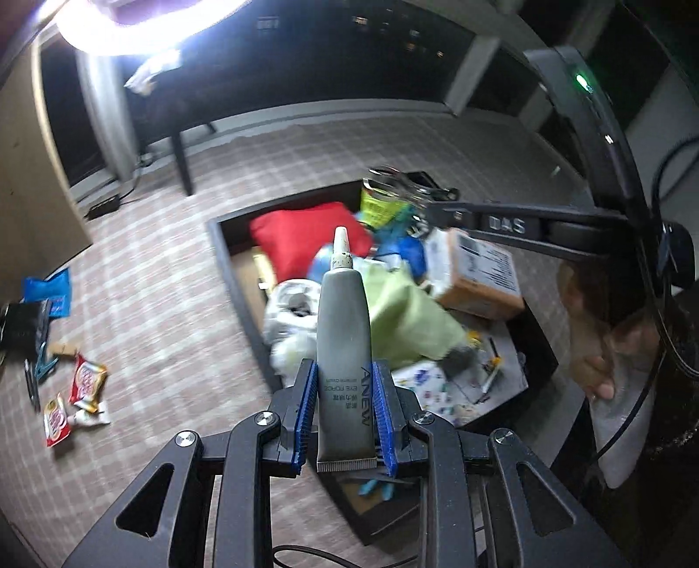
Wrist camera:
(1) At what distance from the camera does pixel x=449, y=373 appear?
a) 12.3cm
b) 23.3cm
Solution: b
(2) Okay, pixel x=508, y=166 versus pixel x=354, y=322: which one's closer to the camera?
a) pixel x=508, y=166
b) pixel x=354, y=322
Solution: b
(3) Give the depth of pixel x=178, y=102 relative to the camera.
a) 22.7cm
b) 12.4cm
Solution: a
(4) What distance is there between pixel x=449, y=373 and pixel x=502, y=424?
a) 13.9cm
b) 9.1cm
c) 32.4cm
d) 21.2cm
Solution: b
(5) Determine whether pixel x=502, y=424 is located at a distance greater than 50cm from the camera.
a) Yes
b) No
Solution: b
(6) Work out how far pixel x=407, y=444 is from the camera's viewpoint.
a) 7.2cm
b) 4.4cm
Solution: a
